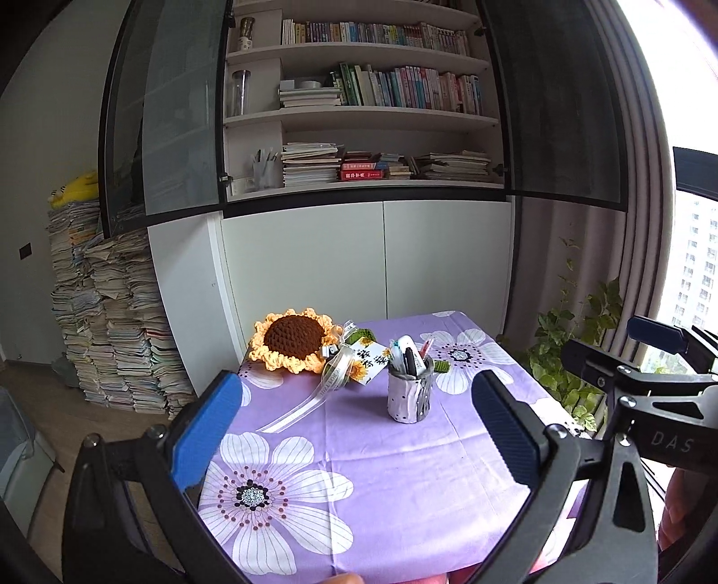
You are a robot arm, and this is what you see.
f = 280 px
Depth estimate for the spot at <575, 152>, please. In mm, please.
569
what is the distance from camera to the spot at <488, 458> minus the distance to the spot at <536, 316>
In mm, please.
-639
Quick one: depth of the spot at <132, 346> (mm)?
871
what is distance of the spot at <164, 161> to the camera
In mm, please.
457
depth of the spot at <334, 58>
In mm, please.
748
